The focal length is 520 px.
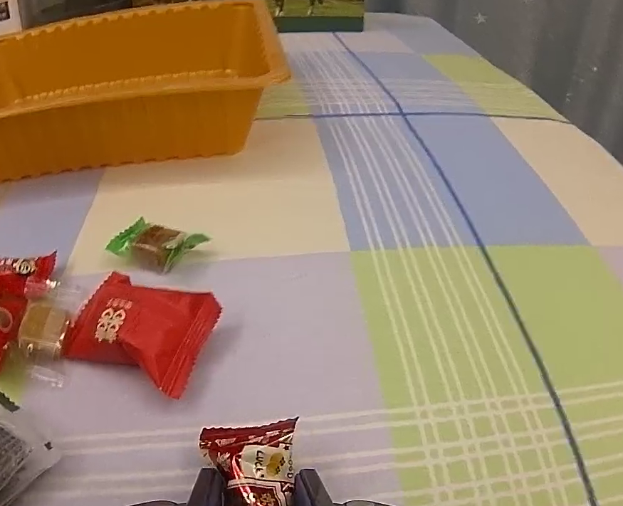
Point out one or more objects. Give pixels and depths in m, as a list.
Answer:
- dark red candy [255, 504]: 0.121 m
- table [473, 290]: 0.248 m

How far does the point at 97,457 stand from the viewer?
169 mm

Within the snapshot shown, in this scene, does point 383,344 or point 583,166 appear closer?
point 383,344

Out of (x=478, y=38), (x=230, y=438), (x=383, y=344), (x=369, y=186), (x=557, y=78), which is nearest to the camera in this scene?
(x=230, y=438)

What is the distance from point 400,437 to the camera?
7.14 inches

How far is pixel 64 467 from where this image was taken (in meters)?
0.164

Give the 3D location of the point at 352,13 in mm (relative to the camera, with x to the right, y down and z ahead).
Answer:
(54, -295, 607)

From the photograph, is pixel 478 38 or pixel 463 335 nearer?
pixel 463 335

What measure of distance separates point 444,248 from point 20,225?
242 millimetres

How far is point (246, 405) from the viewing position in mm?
191

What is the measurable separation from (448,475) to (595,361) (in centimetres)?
9.7

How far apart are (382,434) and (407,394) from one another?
0.071 feet

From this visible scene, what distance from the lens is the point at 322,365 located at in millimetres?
208

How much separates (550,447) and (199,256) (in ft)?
0.602

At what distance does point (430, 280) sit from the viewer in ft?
0.828

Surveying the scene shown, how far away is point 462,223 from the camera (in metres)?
0.293

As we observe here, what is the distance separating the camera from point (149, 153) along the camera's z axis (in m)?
0.332

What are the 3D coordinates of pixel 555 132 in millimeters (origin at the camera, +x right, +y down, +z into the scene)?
(206, -109, 413)
